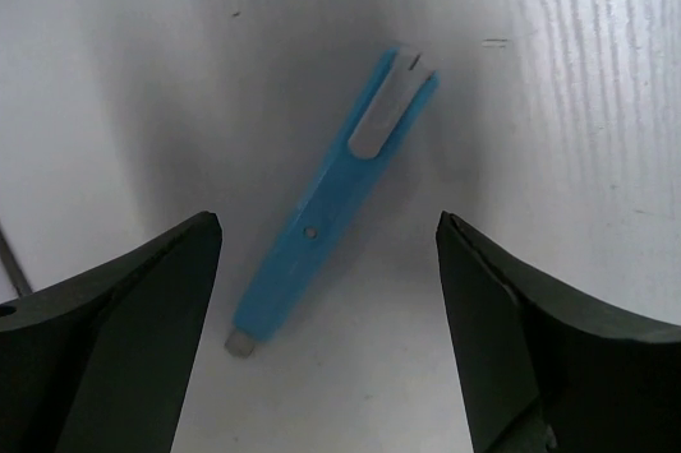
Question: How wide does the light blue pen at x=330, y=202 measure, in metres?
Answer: My estimate is 0.017 metres.

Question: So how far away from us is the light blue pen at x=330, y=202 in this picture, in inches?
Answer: Its depth is about 6.3 inches.

